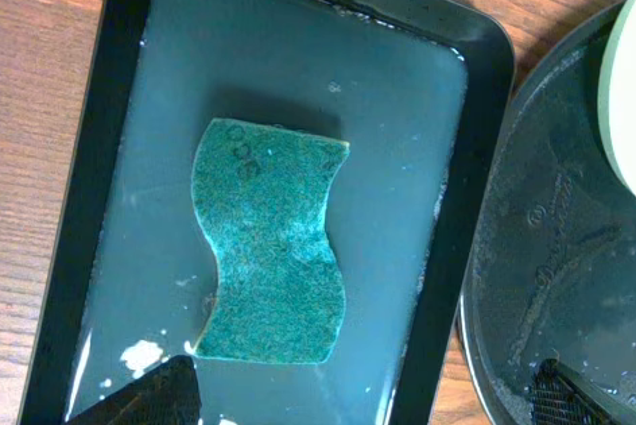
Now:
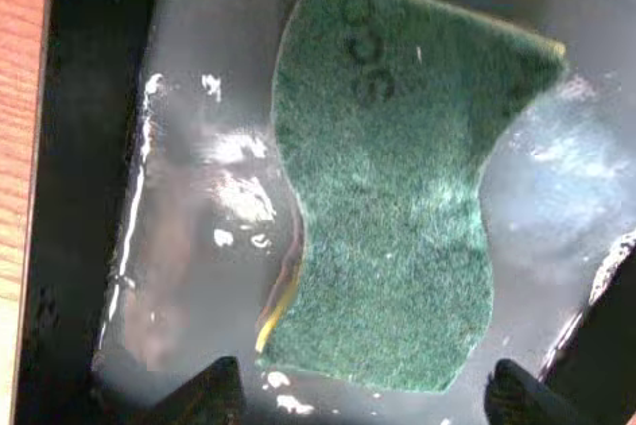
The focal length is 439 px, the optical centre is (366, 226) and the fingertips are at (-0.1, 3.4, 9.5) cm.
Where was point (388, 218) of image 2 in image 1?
[267, 242]
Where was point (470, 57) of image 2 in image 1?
[298, 151]
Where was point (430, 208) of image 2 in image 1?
[293, 237]
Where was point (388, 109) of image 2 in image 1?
[258, 180]
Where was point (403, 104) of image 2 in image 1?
[266, 177]
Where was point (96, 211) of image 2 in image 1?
[79, 277]
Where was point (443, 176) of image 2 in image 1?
[297, 216]
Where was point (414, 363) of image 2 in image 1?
[300, 342]
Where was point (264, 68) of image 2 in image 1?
[185, 172]
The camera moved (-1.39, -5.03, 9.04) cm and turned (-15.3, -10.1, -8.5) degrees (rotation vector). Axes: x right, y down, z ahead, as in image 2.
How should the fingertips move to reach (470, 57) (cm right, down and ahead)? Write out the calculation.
Same point in image 1: (298, 151)
Lens distortion: small
Without the rotation = (298, 151) rotated by (15.3, 10.1, 8.5) degrees = (396, 19)
Parallax in x = 396 - 470 = -74 px
Pixels from centre = 396 - 366 = 30 px
Depth = (focal length × move right - pixels from centre × move ahead) / parallax = (439 × (-1.39) - 30 × 9.04) / (-74) = (-610.21 - 271.2) / (-74) = -881.41 / (-74) = 11.9 cm
Right of the camera = (x - centre x) × depth / focal length = (470 - 366) × 11.9 / 439 = 2.8 cm
Down from the camera = (y - centre y) × depth / focal length = (57 - 226) × 11.9 / 439 = -4.6 cm
Offset = (right, down, depth) - fingertips = (2.8, -4.6, 11.9) - (-0.1, 3.4, 9.5) = (2.9, -8.0, 2.4) cm
Would closing now pinch that exact spot? no
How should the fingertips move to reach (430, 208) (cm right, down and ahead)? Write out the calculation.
Same point in image 1: (293, 237)
Lens distortion: small
Without the rotation = (293, 237) rotated by (15.3, 10.1, 8.5) degrees = (378, 113)
Parallax in y = 113 - 208 = -95 px
Pixels from centre = 113 - 226 = -113 px
Depth = (focal length × move down - pixels from centre × move ahead) / parallax = (439 × (-5.03) - (-113) × 9.04) / (-95) = (-2208.17 - (-1021.52)) / (-95) = -1186.65 / (-95) = 12.5 cm
Right of the camera = (x - centre x) × depth / focal length = (430 - 366) × 12.5 / 439 = 1.8 cm
Down from the camera = (y - centre y) × depth / focal length = (208 - 226) × 12.5 / 439 = -0.5 cm
Offset = (right, down, depth) - fingertips = (1.8, -0.5, 12.5) - (-0.1, 3.4, 9.5) = (1.9, -3.9, 3.0) cm
Would closing now pinch that exact spot? no
